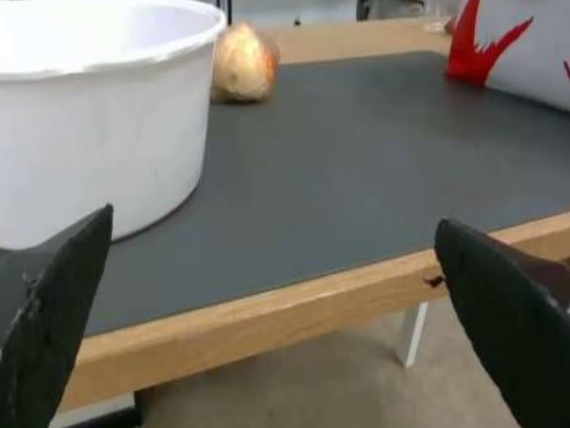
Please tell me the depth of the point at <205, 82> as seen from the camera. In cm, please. 29
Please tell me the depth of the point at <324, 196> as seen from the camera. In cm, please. 35
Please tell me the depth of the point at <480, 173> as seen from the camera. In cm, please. 39
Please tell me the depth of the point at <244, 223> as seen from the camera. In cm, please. 31
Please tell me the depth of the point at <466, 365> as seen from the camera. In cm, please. 135
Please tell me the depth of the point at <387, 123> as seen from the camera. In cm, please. 47
